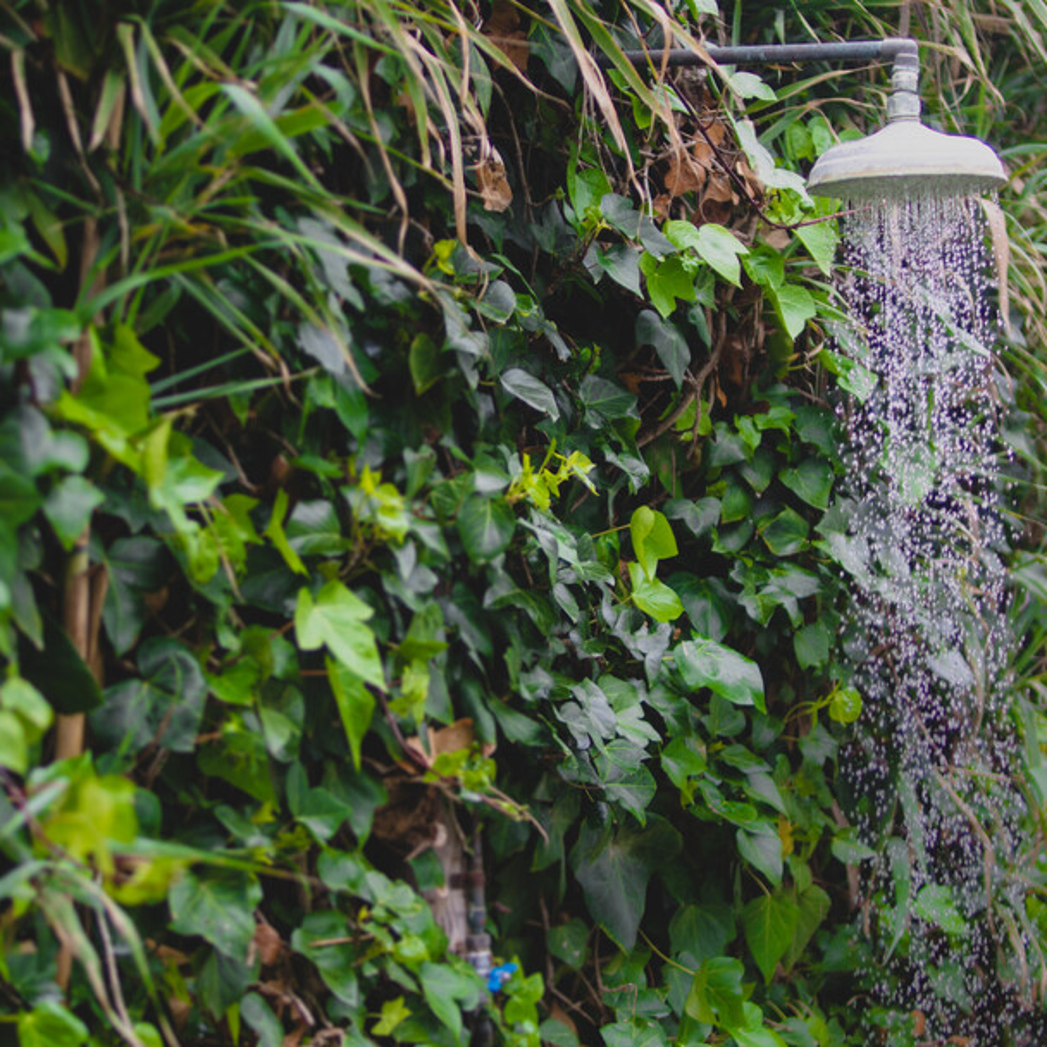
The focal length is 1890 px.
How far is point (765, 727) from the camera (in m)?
2.088
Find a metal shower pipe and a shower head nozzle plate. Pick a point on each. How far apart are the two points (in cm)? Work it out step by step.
Metal shower pipe: at (777, 54), depth ≈ 192.5 cm
Shower head nozzle plate: at (906, 166), depth ≈ 196.6 cm
Difference across the image ≈ 17.5 cm
Depth difference = 196.6 − 192.5 = 4.1 cm
Distance = √(difference across the image² + depth difference²) = √(17.5² + 4.1²) = 18.0 cm
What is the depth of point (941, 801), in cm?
230.5
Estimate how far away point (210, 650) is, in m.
1.485
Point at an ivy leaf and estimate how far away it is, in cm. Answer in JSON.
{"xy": [620, 873], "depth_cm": 185.0}
